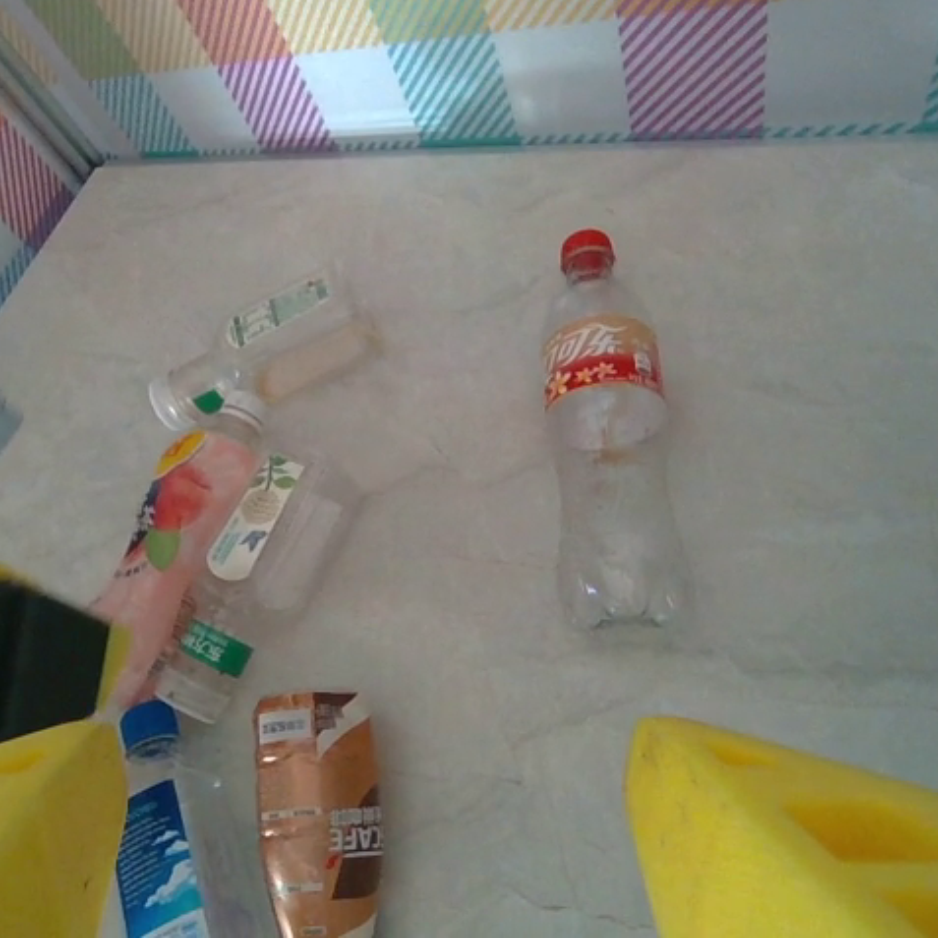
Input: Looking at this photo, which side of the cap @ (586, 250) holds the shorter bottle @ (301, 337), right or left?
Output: Left
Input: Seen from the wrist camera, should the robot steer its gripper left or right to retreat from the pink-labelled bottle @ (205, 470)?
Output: Right
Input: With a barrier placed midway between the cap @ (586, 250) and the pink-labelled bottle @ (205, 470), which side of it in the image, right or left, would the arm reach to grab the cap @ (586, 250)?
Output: Right
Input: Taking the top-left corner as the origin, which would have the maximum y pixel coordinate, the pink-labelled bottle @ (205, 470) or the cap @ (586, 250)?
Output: The pink-labelled bottle
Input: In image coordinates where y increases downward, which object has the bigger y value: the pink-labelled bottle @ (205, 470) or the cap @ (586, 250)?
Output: The pink-labelled bottle
